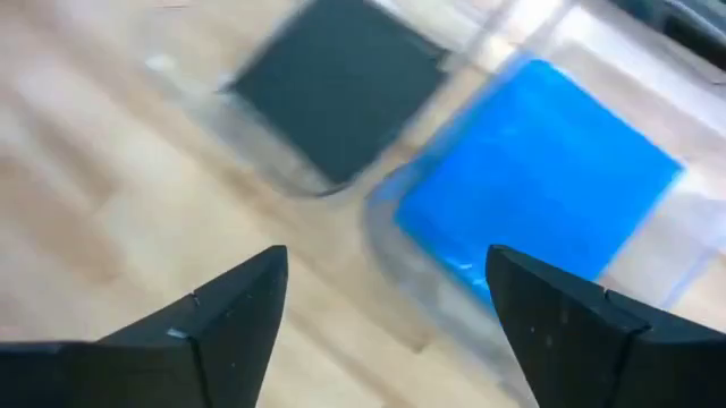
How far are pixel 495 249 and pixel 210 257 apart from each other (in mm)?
262

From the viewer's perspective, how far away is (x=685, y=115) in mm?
323

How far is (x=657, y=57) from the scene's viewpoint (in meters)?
0.334

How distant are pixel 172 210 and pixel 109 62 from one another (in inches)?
6.20

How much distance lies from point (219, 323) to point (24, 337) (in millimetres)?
346

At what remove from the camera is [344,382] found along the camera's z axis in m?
0.286

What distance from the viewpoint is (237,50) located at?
342mm

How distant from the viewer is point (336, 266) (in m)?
0.304

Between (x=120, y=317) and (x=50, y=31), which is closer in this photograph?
(x=120, y=317)

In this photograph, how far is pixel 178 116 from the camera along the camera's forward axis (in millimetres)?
331

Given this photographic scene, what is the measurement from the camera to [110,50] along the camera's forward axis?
34.3 cm

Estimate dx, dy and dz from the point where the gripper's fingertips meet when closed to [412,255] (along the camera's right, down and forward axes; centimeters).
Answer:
(3.1, 2.3, 19.6)

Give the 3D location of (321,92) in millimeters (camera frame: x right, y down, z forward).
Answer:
(-36, -101, 333)

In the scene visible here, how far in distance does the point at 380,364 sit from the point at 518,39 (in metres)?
0.311

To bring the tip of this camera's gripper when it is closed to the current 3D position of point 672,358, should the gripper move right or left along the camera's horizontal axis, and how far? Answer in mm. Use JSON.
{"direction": "right", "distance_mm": 33}

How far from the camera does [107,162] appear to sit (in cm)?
32.3

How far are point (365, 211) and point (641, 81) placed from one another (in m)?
0.275

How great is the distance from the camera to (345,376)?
0.941ft

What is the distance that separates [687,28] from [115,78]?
51.5 cm

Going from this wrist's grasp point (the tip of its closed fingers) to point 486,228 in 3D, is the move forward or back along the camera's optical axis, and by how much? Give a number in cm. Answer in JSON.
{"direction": "forward", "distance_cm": 15.8}

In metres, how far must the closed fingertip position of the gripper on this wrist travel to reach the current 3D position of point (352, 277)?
0.198

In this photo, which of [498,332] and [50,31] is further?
[50,31]

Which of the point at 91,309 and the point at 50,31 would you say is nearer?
the point at 91,309

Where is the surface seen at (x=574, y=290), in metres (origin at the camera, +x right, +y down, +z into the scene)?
(0.044, 0.018, 0.075)

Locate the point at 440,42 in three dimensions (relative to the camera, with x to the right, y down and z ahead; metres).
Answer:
(0.073, -0.149, 0.340)
